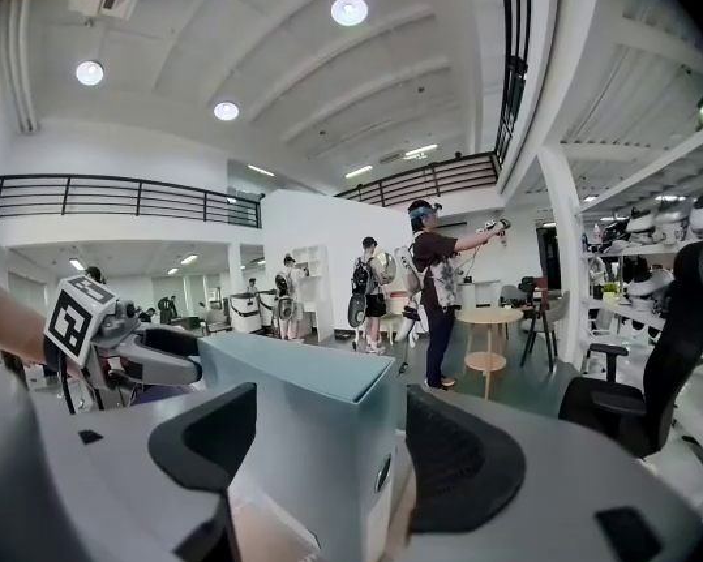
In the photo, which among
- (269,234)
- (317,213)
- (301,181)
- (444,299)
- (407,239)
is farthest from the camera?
(301,181)

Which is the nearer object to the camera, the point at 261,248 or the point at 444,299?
the point at 444,299

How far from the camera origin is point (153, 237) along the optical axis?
2.464 meters

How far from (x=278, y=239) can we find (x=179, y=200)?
2246 millimetres

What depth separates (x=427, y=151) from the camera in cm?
562.5

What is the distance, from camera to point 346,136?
5.046 metres

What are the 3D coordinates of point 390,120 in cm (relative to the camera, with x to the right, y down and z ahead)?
(113.5, -434.5, 455.2)

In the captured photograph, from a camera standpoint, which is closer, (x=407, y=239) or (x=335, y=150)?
(x=407, y=239)

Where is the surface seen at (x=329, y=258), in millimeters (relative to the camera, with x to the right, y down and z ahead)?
(-400, -406, 3566)

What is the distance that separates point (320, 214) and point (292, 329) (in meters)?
2.158

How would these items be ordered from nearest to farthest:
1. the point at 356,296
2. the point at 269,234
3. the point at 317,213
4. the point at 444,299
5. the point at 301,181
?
the point at 444,299 → the point at 356,296 → the point at 317,213 → the point at 269,234 → the point at 301,181

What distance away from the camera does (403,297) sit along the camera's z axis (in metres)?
2.697

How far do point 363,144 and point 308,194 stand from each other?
338.3cm

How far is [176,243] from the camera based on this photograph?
300.5 centimetres

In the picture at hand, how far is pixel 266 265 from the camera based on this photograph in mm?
4301

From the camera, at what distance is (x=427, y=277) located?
1486 mm

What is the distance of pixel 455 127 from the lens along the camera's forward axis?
4669 millimetres

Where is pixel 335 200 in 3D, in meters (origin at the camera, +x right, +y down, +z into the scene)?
(-0.264, -1.447, 3.392)

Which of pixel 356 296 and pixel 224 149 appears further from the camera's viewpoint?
pixel 224 149

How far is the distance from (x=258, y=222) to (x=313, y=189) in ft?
7.958

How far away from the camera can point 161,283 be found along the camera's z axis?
5180 mm

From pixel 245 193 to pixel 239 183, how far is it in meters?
0.384

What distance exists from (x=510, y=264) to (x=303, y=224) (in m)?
4.527
